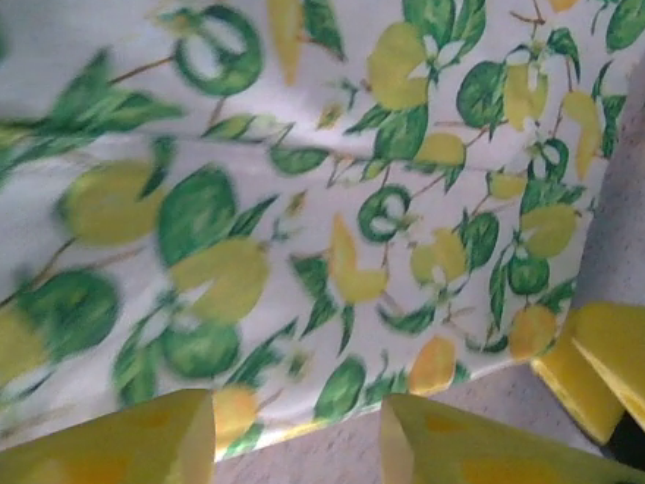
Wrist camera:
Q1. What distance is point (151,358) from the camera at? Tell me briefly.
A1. The camera is separated from point (151,358) by 13.0 centimetres.

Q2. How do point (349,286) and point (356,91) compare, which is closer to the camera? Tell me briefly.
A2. From the camera's viewpoint, the closer of point (349,286) and point (356,91) is point (356,91).

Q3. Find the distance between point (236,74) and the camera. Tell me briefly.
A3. In camera coordinates, point (236,74) has a depth of 12.0 centimetres.

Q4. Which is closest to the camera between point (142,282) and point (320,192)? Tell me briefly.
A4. Of point (142,282) and point (320,192), the lower depth value goes to point (142,282).

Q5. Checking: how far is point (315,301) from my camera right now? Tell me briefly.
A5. The camera sees point (315,301) at a depth of 15.7 centimetres.

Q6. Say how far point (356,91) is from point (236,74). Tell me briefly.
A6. The estimated distance from point (236,74) to point (356,91) is 3.4 centimetres.

